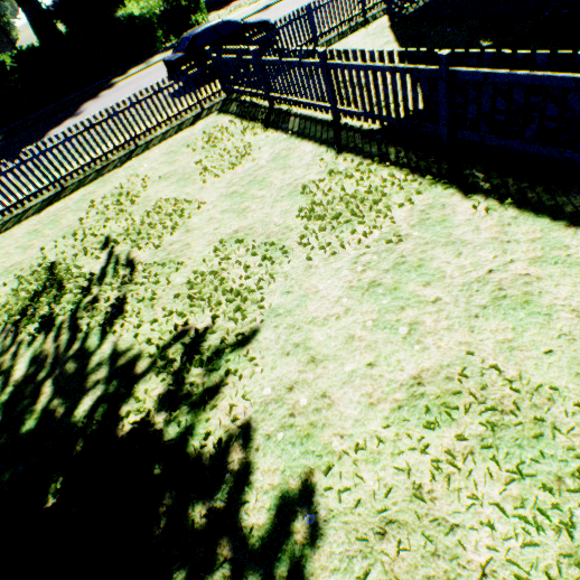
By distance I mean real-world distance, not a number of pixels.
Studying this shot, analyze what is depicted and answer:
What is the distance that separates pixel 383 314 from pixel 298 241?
1979mm

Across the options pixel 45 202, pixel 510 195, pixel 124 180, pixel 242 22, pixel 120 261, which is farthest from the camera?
pixel 242 22

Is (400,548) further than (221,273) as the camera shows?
No

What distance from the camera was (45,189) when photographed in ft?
34.5

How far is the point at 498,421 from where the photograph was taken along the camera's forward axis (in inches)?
121

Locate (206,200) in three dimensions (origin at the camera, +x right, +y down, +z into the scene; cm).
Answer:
(-173, -187, 739)

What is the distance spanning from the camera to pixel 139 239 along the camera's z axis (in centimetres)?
712

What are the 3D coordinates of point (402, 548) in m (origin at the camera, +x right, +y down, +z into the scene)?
(0.84, 1.90, 2.75)

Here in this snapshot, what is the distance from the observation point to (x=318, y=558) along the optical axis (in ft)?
9.57

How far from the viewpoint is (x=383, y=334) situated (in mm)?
4015

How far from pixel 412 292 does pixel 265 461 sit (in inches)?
96.1

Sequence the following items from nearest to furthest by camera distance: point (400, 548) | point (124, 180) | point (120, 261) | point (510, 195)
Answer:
point (400, 548), point (510, 195), point (120, 261), point (124, 180)

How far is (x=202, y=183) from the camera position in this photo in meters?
8.02

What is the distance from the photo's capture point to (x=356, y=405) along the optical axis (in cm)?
359

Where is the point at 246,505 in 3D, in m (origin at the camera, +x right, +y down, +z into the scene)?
(-0.38, 1.92, 3.33)

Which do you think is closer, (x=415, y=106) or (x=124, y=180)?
(x=415, y=106)

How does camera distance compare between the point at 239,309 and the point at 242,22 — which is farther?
the point at 242,22

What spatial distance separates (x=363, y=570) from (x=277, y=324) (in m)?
2.56

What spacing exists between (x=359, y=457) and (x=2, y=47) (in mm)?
108070

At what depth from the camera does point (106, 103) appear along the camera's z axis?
17.3 metres

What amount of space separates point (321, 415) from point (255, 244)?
3.11 m

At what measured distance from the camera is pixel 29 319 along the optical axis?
6425mm

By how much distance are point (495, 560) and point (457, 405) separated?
1083 mm
